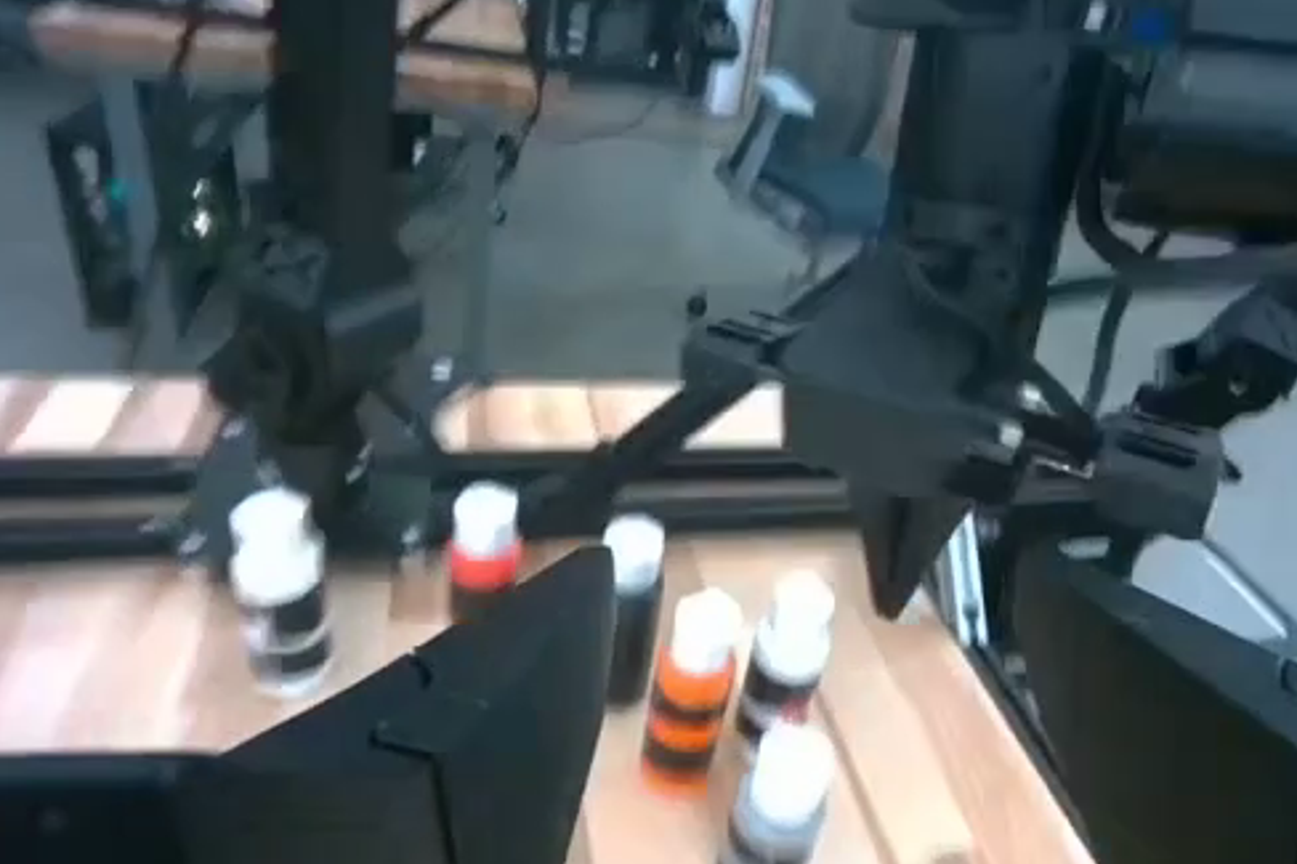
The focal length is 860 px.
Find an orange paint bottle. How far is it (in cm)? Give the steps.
Position in the image: (700, 660)
Edges: (654, 680), (728, 699)
Size in the image = sqrt((728 - 654)**2 + (699 - 680)**2) = 76 px
Physical size ~ 3.3 cm
Distance from the camera = focal length * physical size / size in the image = 860 * 3.3 / 76 = 37.3 cm
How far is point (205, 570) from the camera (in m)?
0.459
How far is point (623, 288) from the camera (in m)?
2.735
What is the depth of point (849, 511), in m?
0.584
